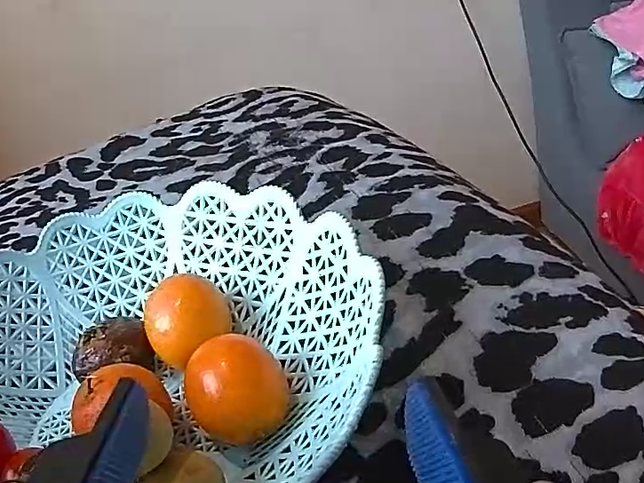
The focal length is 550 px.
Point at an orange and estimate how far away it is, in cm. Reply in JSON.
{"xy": [235, 385], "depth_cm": 18.3}
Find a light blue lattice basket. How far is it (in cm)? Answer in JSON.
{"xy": [300, 285], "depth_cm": 22.8}
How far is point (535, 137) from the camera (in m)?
1.335
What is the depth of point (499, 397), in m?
0.183
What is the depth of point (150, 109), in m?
1.209
